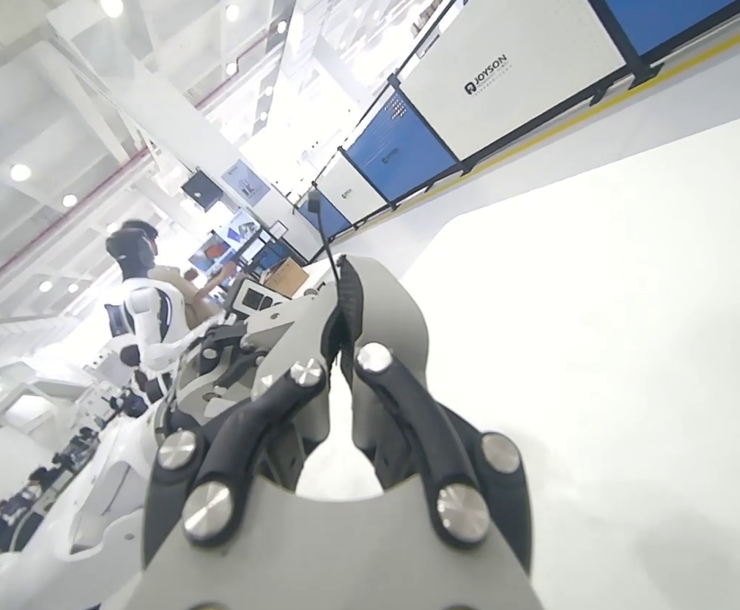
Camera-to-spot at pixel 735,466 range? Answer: about 0.6 feet
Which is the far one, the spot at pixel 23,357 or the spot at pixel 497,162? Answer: the spot at pixel 23,357
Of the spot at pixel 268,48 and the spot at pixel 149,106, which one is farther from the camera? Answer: the spot at pixel 268,48
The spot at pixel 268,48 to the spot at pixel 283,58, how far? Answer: about 1.4 feet
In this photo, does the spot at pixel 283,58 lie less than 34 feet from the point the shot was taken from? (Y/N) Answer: Y
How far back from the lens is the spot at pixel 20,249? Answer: about 19.0 feet
